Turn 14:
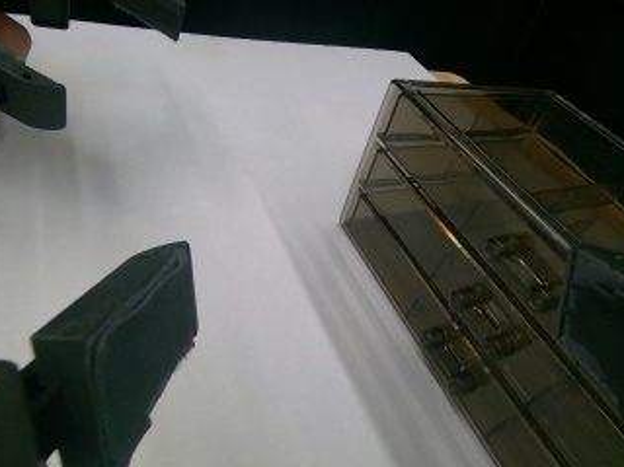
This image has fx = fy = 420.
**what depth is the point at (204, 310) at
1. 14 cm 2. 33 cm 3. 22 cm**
3

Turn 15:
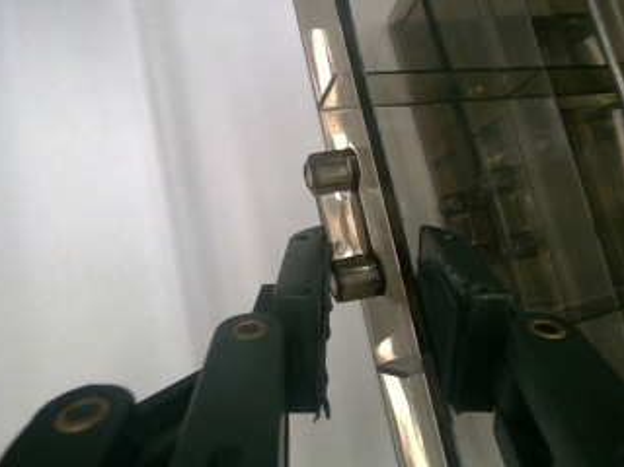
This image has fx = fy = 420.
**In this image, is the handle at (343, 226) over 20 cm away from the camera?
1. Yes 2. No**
2

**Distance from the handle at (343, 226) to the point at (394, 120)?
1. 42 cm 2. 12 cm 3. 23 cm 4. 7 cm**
2

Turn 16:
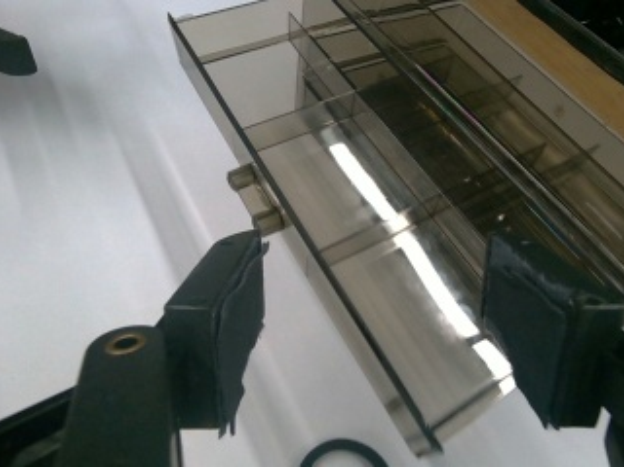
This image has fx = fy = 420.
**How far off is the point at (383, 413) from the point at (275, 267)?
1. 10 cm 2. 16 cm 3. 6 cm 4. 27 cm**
1

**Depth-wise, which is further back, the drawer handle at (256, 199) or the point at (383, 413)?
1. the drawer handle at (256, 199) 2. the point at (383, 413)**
2

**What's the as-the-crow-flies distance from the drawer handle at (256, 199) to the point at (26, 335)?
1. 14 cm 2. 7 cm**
1

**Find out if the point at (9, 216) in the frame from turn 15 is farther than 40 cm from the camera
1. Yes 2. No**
2

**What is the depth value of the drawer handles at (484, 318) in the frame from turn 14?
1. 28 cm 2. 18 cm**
2

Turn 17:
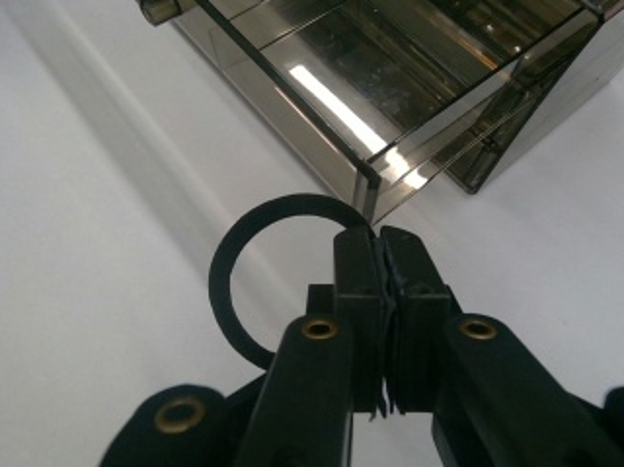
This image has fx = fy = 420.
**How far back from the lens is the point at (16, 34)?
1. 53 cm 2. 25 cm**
2

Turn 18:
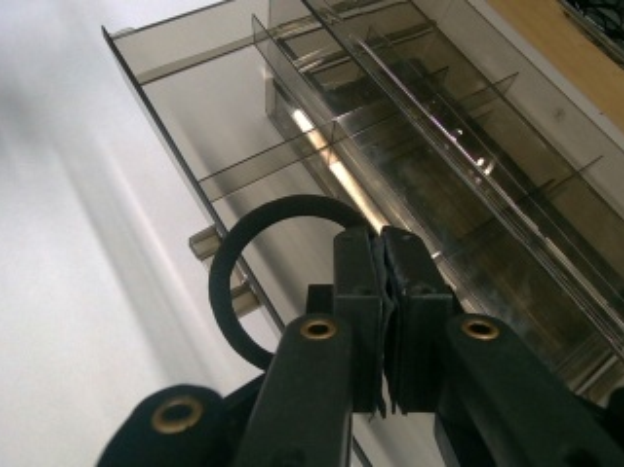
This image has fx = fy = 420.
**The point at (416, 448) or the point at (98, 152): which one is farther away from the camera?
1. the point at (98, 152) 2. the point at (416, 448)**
1

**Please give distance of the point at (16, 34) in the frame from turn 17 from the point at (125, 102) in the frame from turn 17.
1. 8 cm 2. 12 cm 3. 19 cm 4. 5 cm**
1

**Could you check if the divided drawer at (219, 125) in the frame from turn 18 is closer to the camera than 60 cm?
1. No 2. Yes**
2

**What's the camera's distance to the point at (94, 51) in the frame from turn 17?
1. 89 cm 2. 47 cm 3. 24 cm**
3

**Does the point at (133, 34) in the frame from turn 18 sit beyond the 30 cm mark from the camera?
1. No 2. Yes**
1

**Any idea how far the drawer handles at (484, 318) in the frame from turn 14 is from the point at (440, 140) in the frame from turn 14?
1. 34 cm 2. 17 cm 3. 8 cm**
3

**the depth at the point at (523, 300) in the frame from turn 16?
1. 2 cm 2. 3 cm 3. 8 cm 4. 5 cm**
3

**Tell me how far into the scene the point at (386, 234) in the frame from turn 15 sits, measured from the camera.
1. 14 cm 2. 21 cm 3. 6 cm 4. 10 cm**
4

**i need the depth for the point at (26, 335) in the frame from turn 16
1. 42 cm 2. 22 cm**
2

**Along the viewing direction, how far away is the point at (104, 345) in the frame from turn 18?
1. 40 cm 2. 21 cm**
2

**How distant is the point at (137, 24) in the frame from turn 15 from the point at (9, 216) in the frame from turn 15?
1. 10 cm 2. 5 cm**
1

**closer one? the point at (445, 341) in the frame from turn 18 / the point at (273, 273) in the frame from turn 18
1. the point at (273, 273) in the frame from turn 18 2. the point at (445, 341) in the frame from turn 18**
2

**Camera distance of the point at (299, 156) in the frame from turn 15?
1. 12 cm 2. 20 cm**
2

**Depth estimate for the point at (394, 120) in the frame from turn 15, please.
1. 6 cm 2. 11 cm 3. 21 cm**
3

